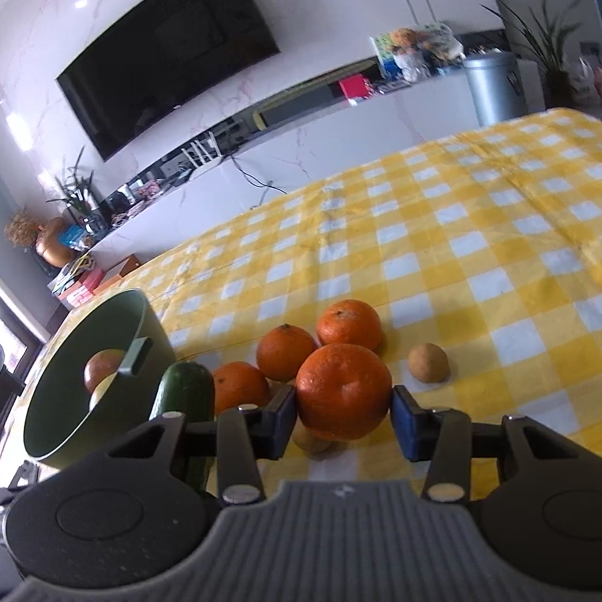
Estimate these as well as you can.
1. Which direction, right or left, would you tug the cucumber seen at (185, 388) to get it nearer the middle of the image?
right
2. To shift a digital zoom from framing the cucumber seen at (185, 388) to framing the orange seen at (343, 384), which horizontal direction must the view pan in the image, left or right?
right
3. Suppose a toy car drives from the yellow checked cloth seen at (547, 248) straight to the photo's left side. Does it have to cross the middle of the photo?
yes
